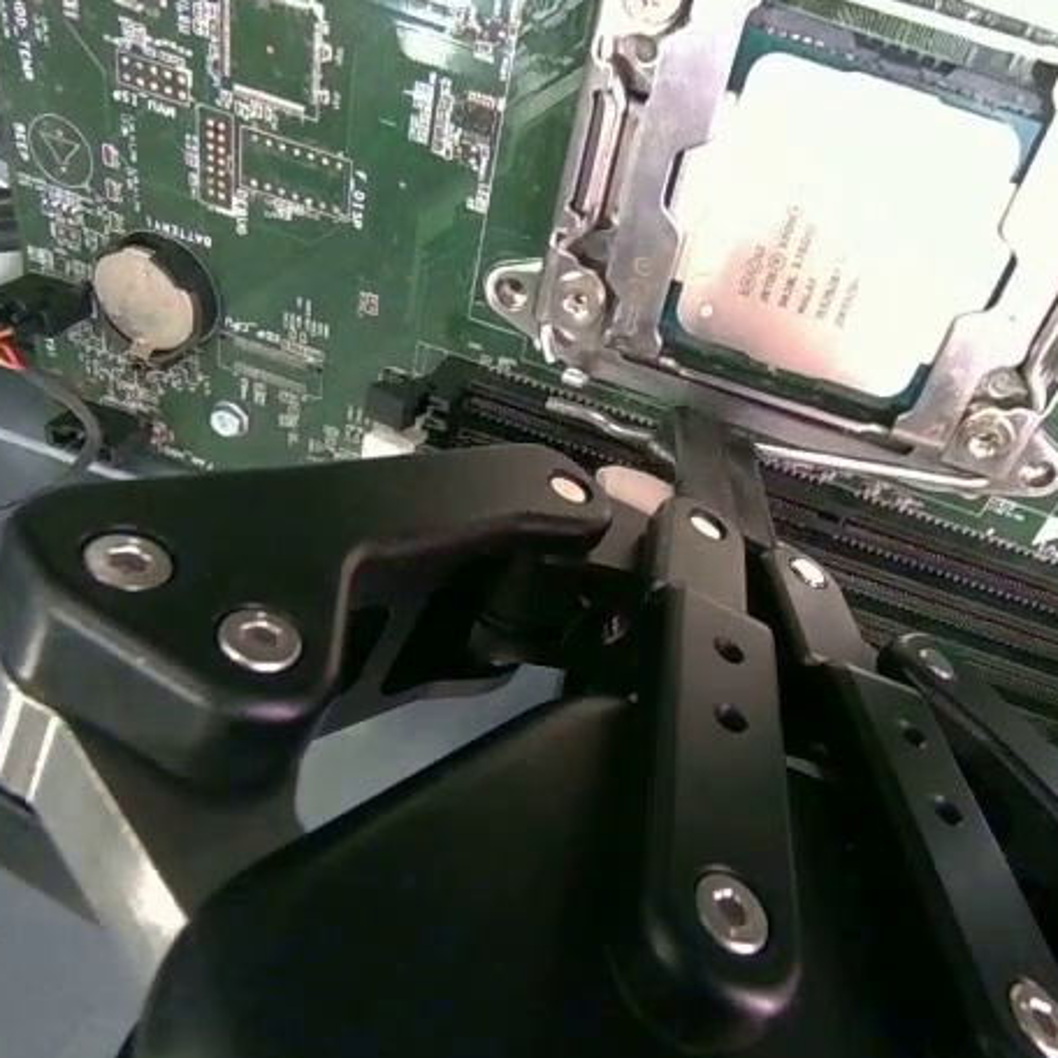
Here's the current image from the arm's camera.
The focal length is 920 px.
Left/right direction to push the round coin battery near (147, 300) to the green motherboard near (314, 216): right.
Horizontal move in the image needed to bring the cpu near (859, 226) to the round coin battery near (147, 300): left.
